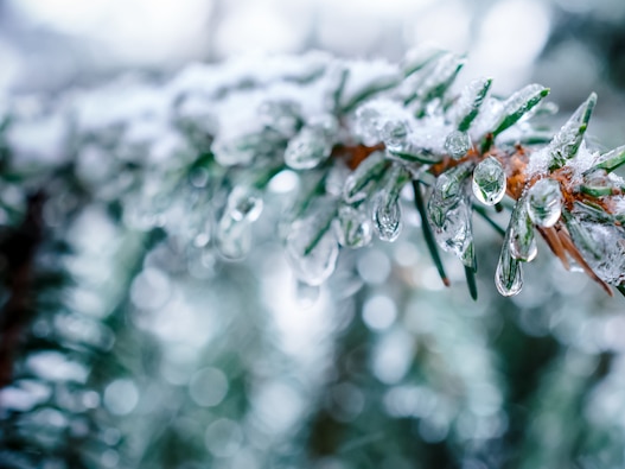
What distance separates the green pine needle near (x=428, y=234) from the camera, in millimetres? The depth is 122 millimetres.
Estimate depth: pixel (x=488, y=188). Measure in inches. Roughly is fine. It's 4 inches away.
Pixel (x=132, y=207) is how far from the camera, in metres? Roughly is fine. Roughly 0.15 metres.
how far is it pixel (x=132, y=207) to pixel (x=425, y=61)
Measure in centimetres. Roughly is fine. Around 6 centimetres, point to point.
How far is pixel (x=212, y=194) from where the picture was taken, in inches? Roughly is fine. The camera is 5 inches from pixel (x=212, y=194).
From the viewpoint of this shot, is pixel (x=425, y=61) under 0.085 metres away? No.
